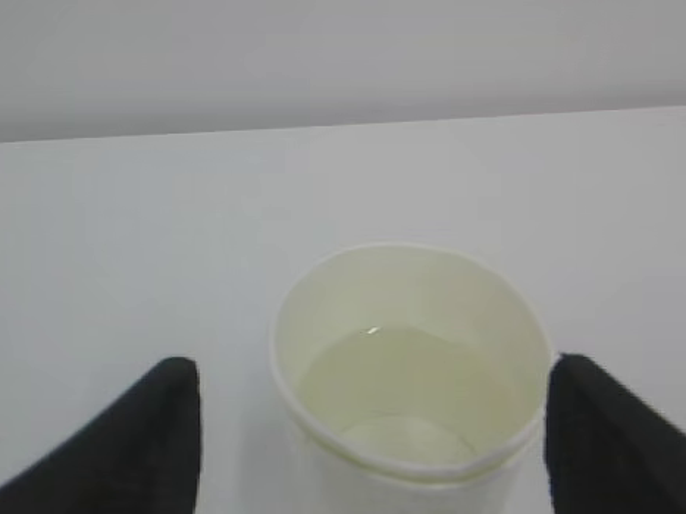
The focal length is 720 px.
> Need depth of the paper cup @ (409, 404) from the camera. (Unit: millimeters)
About 222 mm from the camera.
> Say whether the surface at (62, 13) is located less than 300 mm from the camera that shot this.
No.
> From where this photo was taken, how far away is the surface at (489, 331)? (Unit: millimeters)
Around 197 mm.
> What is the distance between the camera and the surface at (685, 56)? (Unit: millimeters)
The camera is 462 mm from the surface at (685, 56).
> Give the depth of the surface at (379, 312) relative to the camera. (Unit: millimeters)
About 211 mm from the camera.
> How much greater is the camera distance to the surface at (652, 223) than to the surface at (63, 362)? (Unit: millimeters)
The surface at (652, 223) is 69 mm farther back.
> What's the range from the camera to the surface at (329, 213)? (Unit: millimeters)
Around 369 mm.
